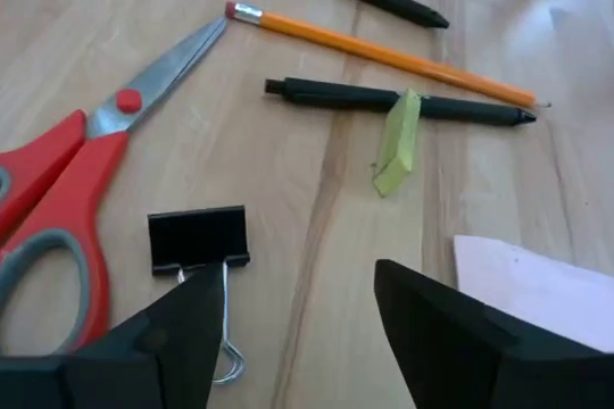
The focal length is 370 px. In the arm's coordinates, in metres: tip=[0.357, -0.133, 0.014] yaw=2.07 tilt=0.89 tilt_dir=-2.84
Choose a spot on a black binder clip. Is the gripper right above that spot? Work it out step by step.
Black binder clip: pixel (198, 241)
Where the gripper would land: (276, 295)
Error right in the picture ≈ -0.029 m
Error up in the picture ≈ 0.014 m
Picture right, in the arm's axes = (cos(yaw), sin(yaw)) = (cos(2.07), sin(2.07)) = (-0.479, 0.878)
Picture up, in the arm's axes = (-sin(yaw), cos(yaw)) = (-0.878, -0.479)
Move = error right × picture right + error up × picture up = -0.029 × (-0.479, 0.878) + 0.014 × (-0.878, -0.479) = (0.002, -0.032) m
New position = tip + move = (0.357, -0.133) + (0.002, -0.032) = (0.359, -0.165) m
Distance to move = √(0.002² + (-0.032)²) = 0.032 m
Lined up (within 0.02 m)? 0.032 ≥ 0.02, so no
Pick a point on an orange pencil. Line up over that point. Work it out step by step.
Orange pencil: pixel (386, 51)
Where the gripper would land: (276, 295)
Error right in the picture ≈ 0.061 m
Error up in the picture ≈ 0.134 m
Picture right, in the arm's axes = (cos(yaw), sin(yaw)) = (cos(2.07), sin(2.07)) = (-0.479, 0.878)
Picture up, in the arm's axes = (-sin(yaw), cos(yaw)) = (-0.878, -0.479)
Move = error right × picture right + error up × picture up = 0.061 × (-0.479, 0.878) + 0.134 × (-0.878, -0.479) = (-0.147, -0.011) m
New position = tip + move = (0.357, -0.133) + (-0.147, -0.011) = (0.210, -0.144) m
Distance to move = √((-0.147)² + (-0.011)²) = 0.147 m
Lined up before moving (within 0.02 m)? 0.147 ≥ 0.02, so no
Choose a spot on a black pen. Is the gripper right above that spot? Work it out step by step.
Black pen: pixel (351, 97)
Where the gripper would land: (276, 295)
Error right in the picture ≈ 0.036 m
Error up in the picture ≈ 0.094 m
Picture right, in the arm's axes = (cos(yaw), sin(yaw)) = (cos(2.07), sin(2.07)) = (-0.479, 0.878)
Picture up, in the arm's axes = (-sin(yaw), cos(yaw)) = (-0.878, -0.479)
Move = error right × picture right + error up × picture up = 0.036 × (-0.479, 0.878) + 0.094 × (-0.878, -0.479) = (-0.100, -0.013) m
New position = tip + move = (0.357, -0.133) + (-0.100, -0.013) = (0.257, -0.146) m
Distance to move = √((-0.100)² + (-0.013)²) = 0.101 m
Lined up (within 0.02 m)? 0.101 ≥ 0.02, so no
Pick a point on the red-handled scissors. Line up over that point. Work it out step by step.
Red-handled scissors: pixel (23, 216)
Where the gripper would land: (276, 295)
Error right in the picture ≈ -0.088 m
Error up in the picture ≈ 0.021 m
Picture right, in the arm's axes = (cos(yaw), sin(yaw)) = (cos(2.07), sin(2.07)) = (-0.479, 0.878)
Picture up, in the arm's axes = (-sin(yaw), cos(yaw)) = (-0.878, -0.479)
Move = error right × picture right + error up × picture up = -0.088 × (-0.479, 0.878) + 0.021 × (-0.878, -0.479) = (0.024, -0.087) m
New position = tip + move = (0.357, -0.133) + (0.024, -0.087) = (0.381, -0.220) m
Distance to move = √(0.024² + (-0.087)²) = 0.090 m
Lined up before moving (within 0.02 m)? 0.090 ≥ 0.02, so no
